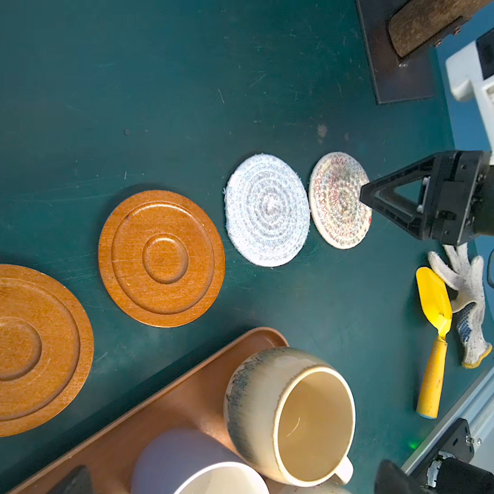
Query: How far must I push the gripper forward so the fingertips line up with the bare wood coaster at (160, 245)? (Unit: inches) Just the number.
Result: 7.2
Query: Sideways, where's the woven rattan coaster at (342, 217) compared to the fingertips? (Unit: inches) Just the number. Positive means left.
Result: -5.1
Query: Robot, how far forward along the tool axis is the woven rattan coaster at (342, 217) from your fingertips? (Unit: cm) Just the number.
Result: 29.5
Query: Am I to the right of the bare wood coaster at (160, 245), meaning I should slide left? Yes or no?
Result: Yes
